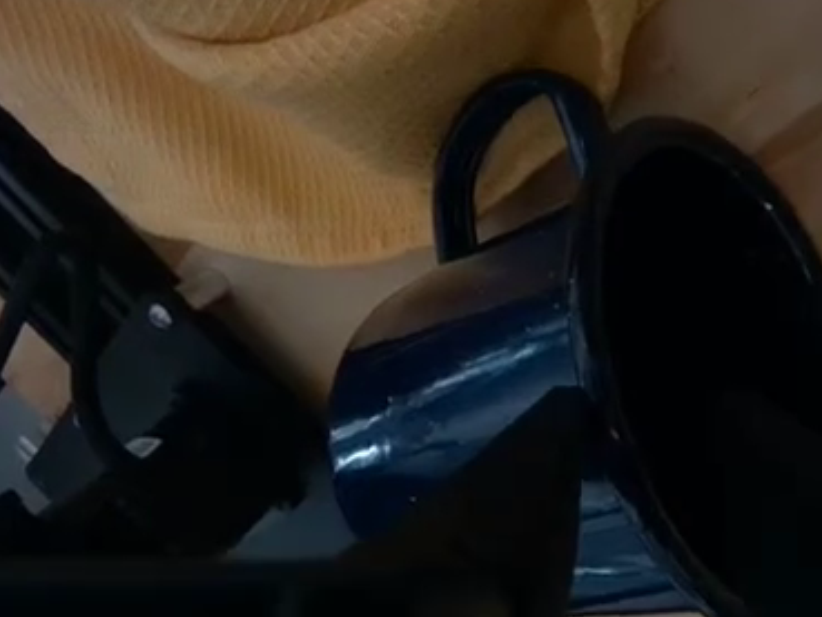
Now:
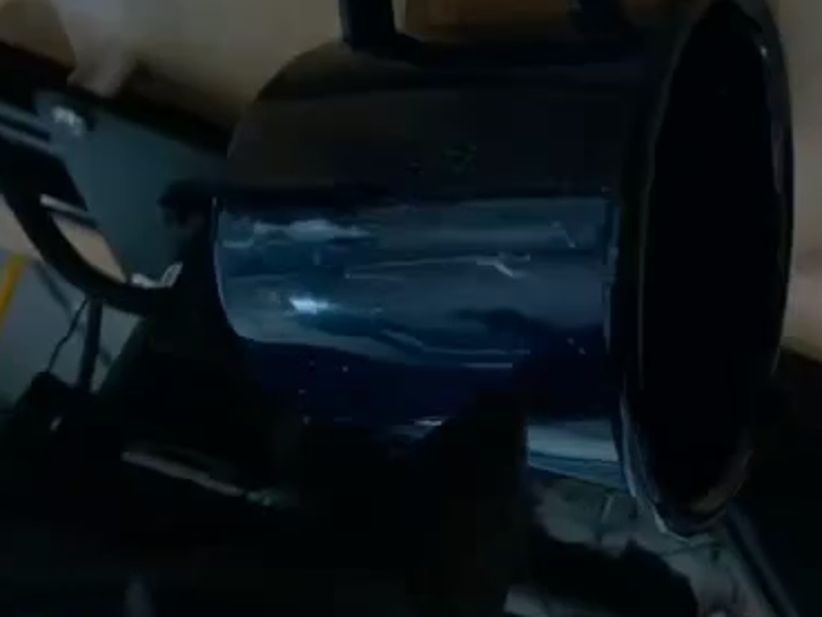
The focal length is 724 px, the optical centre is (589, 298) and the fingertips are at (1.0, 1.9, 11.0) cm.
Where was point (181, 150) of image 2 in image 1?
[219, 358]
